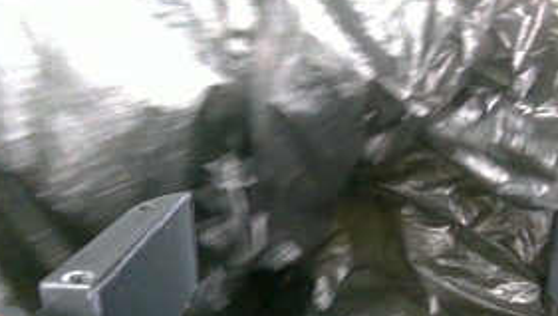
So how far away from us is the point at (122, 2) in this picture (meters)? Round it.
Approximately 0.12 meters.
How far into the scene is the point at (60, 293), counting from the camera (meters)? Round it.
Approximately 0.06 meters.
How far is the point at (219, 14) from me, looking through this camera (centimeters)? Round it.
Approximately 13 centimeters.
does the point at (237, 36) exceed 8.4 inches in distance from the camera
No.
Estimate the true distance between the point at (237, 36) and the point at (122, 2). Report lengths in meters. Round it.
Approximately 0.03 meters.
